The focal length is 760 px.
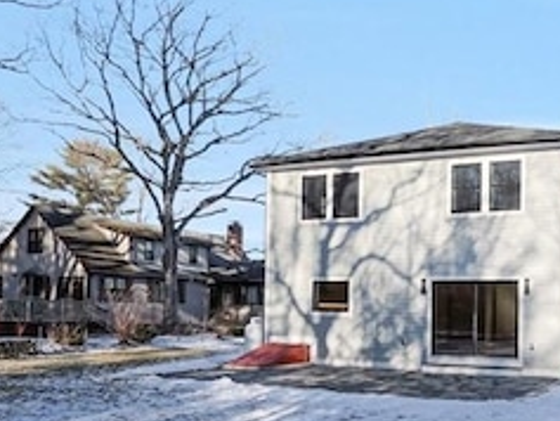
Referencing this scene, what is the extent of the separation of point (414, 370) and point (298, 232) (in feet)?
16.5

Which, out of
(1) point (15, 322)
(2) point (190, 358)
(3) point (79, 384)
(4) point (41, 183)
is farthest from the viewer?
(4) point (41, 183)

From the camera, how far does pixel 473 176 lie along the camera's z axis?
1799cm

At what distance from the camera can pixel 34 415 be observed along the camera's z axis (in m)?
11.3

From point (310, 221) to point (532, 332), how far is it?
677 cm

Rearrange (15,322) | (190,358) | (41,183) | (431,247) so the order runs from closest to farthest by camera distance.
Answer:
(431,247)
(190,358)
(15,322)
(41,183)

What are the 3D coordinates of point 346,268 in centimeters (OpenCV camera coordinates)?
(179, 153, 1987)

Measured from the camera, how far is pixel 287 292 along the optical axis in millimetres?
20946

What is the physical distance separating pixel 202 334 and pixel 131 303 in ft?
11.9

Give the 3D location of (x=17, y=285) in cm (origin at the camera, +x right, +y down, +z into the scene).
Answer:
(-1436, 423, 4562)

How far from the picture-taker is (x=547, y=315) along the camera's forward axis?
16.6 metres

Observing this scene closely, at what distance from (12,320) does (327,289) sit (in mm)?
23077

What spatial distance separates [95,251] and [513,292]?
2793 centimetres

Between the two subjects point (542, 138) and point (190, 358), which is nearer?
point (542, 138)

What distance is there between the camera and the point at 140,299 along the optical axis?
3697cm

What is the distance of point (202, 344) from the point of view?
3020 centimetres

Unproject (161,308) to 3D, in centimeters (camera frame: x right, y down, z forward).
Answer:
(-536, 466, 3722)

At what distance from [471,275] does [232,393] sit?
278 inches

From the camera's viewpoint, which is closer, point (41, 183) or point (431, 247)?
point (431, 247)

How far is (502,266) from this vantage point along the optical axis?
17.3 meters

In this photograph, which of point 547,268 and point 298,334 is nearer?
point 547,268

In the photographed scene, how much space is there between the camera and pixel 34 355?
81.4ft

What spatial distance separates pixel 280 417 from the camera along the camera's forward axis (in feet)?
35.5
